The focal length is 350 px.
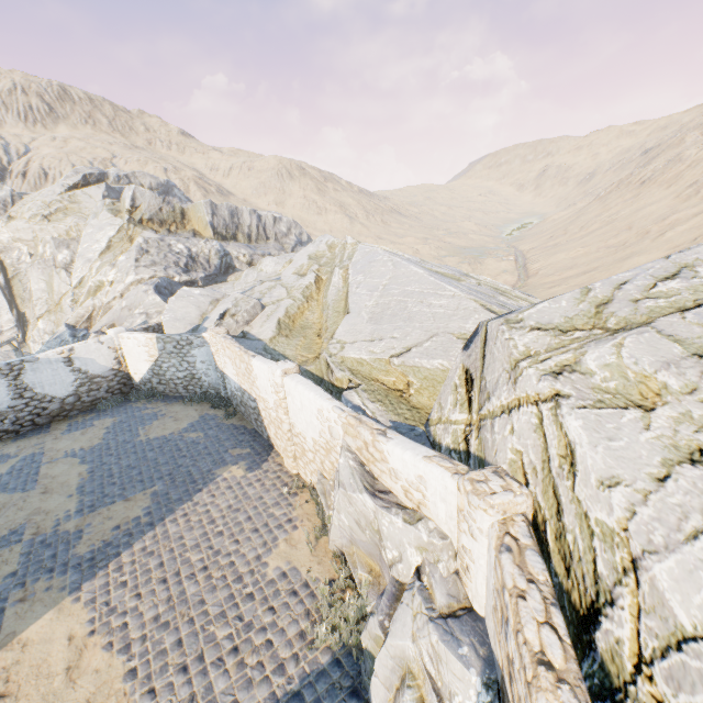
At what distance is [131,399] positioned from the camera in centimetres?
1652

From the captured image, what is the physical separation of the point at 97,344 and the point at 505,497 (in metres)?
17.9

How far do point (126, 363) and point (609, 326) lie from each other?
61.5 feet

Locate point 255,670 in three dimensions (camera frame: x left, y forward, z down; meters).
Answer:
(1.53, 5.61, 5.09)

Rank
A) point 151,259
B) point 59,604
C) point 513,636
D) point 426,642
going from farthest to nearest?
point 151,259, point 59,604, point 426,642, point 513,636

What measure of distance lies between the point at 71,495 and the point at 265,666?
26.9ft

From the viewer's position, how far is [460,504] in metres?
4.72

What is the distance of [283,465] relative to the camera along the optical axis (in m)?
10.7

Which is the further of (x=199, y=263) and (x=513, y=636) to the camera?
(x=199, y=263)

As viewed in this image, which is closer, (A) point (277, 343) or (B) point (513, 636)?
(B) point (513, 636)

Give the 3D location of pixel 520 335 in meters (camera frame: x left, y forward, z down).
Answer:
(-3.07, 6.40, -0.29)

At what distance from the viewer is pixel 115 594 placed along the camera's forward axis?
279 inches

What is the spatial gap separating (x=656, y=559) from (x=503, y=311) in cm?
753

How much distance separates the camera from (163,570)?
7.54 m

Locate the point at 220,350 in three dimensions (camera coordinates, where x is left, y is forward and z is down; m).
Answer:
(5.36, 14.35, -0.02)

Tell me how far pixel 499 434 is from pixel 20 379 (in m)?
17.8

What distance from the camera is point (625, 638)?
3.31m

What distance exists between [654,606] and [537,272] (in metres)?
51.8

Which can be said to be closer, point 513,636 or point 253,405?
point 513,636

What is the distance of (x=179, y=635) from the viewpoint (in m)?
6.23

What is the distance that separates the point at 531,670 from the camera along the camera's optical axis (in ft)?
9.37

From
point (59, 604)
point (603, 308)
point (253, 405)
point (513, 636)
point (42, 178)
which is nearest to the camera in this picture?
point (513, 636)

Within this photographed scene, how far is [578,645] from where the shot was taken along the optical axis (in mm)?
3717
